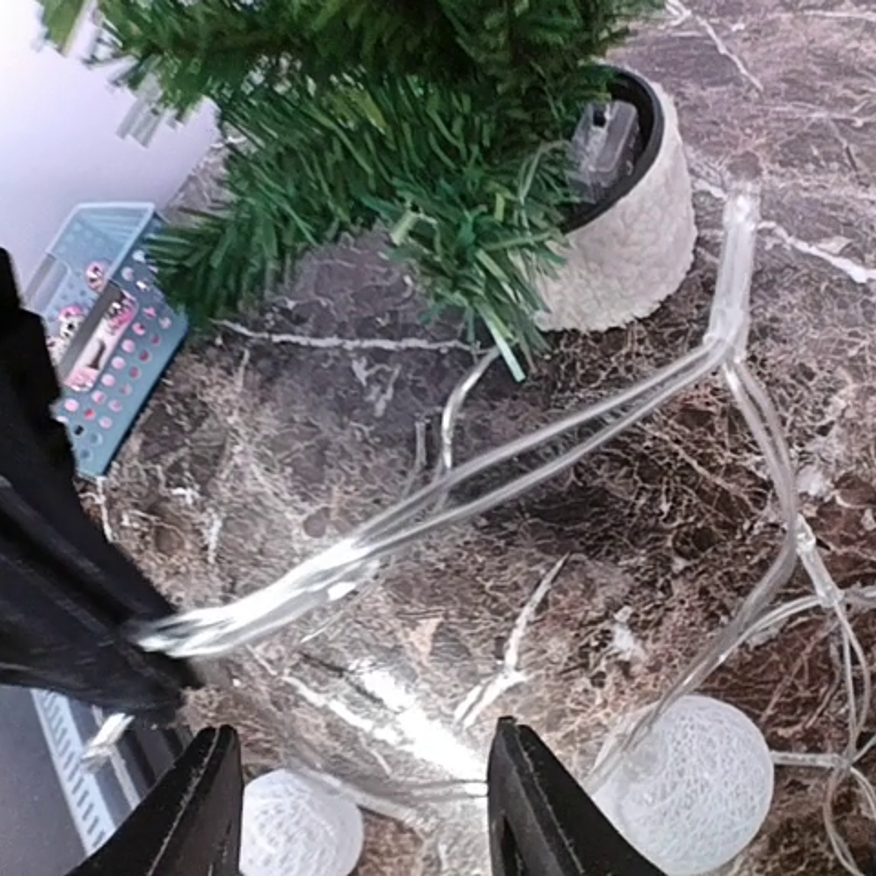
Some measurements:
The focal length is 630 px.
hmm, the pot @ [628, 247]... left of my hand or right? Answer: right
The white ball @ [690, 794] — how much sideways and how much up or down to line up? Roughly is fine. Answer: right: 9 centimetres, down: 7 centimetres
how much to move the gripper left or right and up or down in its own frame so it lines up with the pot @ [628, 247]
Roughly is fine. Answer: right: 9 centimetres, up: 6 centimetres
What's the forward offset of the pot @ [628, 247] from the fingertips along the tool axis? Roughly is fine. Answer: about 14 centimetres
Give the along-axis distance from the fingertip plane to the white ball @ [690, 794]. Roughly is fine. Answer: about 2 centimetres
